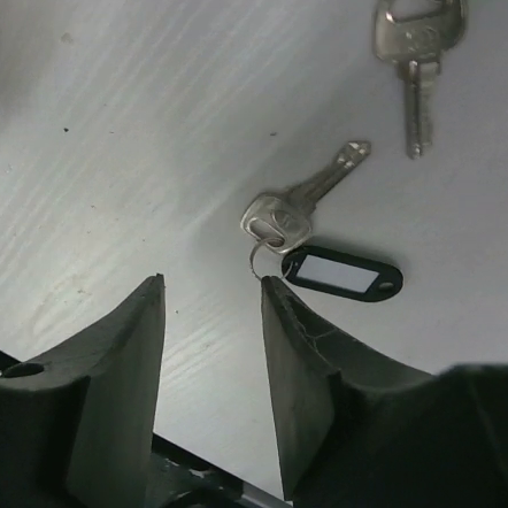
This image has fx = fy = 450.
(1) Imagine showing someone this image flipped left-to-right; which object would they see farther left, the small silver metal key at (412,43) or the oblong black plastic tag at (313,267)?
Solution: The small silver metal key
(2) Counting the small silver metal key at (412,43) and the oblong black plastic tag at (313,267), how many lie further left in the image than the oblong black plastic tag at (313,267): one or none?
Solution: None
